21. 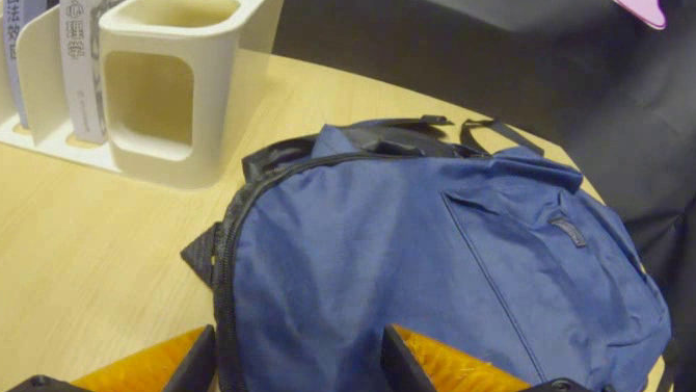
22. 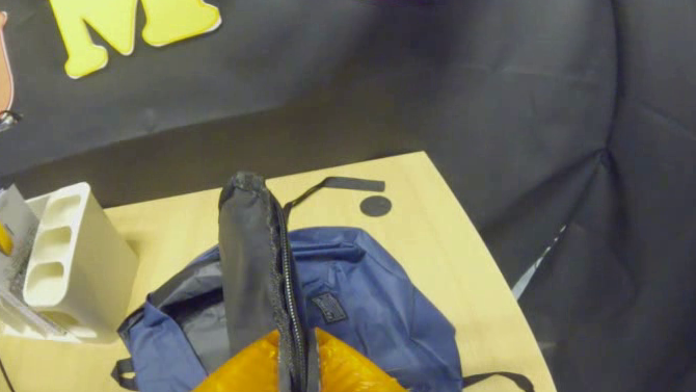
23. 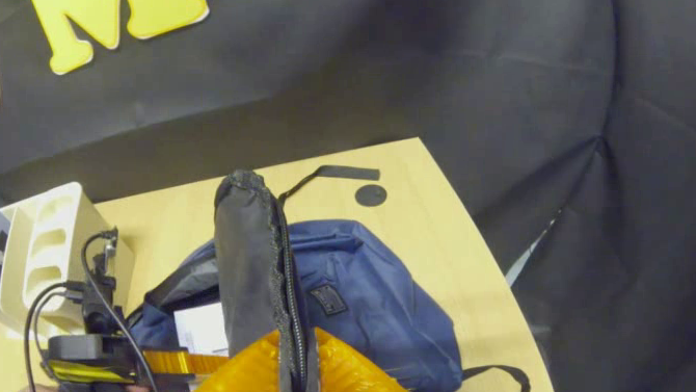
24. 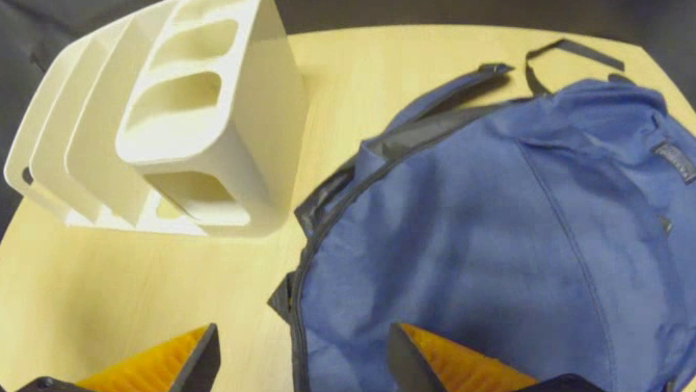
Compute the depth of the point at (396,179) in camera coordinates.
293 mm
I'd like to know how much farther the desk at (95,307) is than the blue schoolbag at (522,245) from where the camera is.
82 mm
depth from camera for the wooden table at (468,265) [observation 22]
497 mm
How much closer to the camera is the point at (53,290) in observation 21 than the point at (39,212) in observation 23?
247 mm
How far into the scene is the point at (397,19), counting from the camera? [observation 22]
507 mm
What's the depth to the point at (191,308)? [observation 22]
432 mm
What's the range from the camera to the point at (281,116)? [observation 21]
416 mm
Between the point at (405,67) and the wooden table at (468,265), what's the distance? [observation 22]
395 mm
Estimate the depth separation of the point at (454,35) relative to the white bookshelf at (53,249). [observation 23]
143 mm
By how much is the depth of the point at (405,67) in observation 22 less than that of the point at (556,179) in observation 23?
159 mm
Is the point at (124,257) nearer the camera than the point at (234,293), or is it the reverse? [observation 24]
the point at (234,293)
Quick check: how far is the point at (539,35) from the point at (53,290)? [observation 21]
770 mm
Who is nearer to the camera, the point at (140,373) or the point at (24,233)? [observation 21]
the point at (140,373)
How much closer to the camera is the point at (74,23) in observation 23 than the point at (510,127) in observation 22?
237 mm
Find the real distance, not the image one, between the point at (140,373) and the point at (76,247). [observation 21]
169 mm
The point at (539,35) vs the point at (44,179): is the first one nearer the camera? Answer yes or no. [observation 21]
no
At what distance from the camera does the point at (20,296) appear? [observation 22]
323 mm
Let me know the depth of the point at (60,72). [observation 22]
493 mm
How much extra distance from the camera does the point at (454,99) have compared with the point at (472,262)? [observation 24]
168 mm
